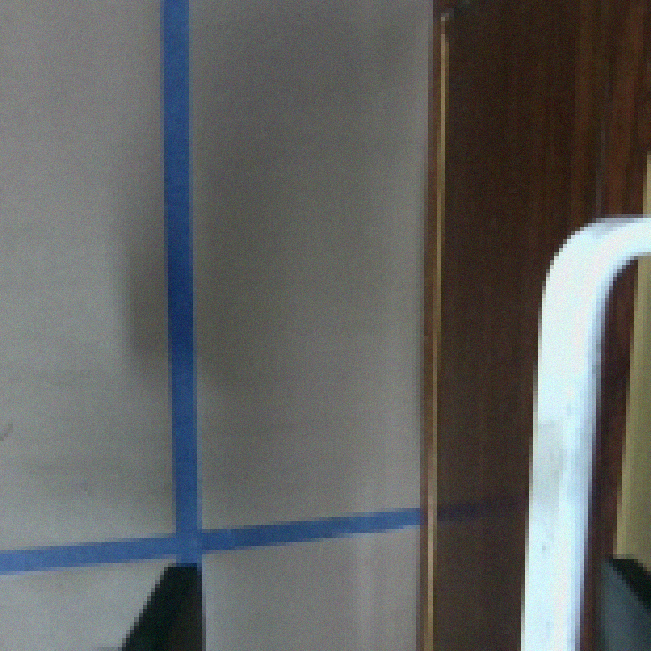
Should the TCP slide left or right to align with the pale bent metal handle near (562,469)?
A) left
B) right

B

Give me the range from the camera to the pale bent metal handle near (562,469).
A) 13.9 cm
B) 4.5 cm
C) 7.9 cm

A

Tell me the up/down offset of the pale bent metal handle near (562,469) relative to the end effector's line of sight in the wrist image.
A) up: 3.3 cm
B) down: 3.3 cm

A

